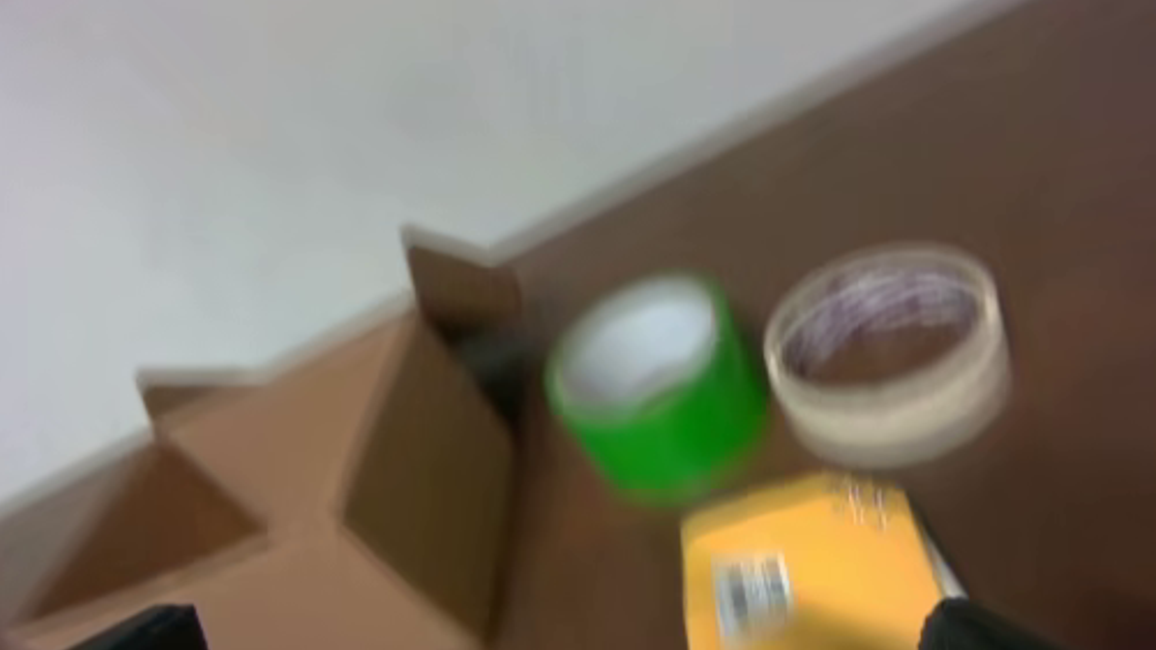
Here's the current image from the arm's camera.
<question>Sliding the green tape roll at x=658, y=397 straight sideways in the image until it meets the white tape roll at x=910, y=286, which direction would it travel: right or left? Return JSON.</question>
<answer>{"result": "right"}</answer>
<question>Should I tell a person facing the camera to turn to their right from the green tape roll at x=658, y=397 to find the white tape roll at x=910, y=286? Return JSON.</question>
<answer>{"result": "no"}</answer>
